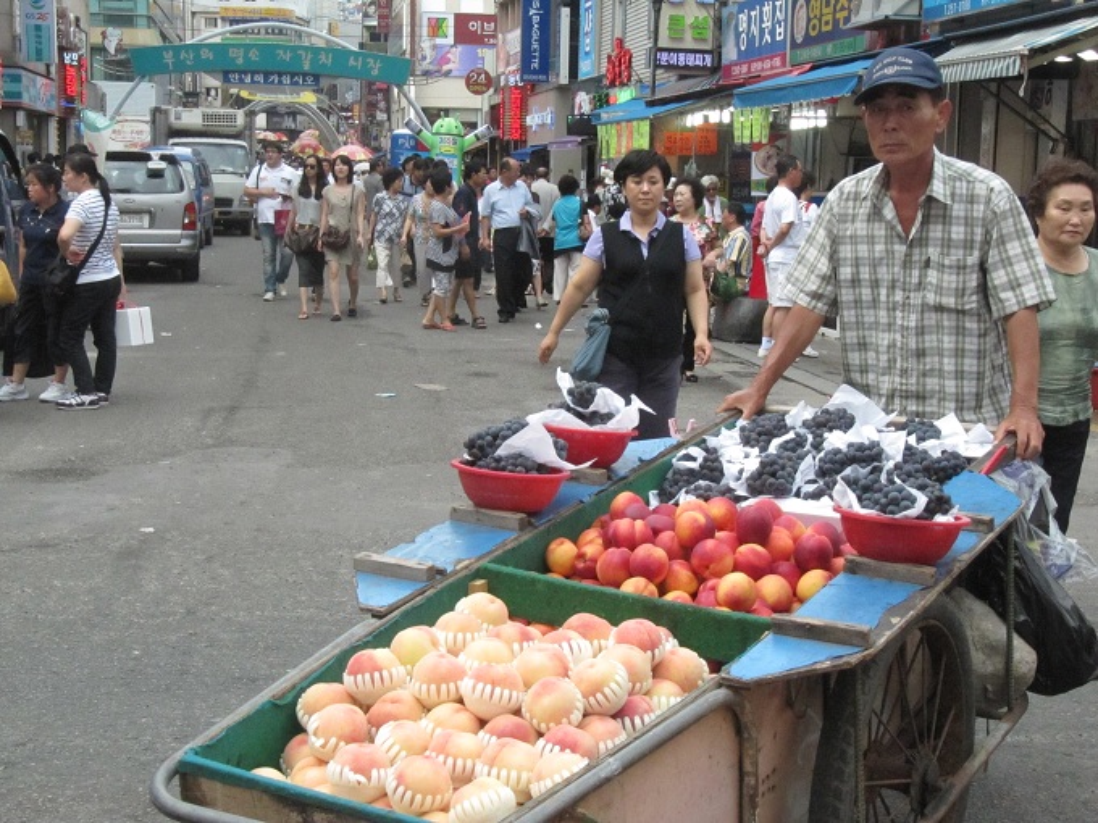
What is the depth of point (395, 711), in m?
2.873
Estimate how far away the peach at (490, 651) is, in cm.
297.7
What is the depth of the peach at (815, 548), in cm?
359.2
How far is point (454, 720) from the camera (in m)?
2.848
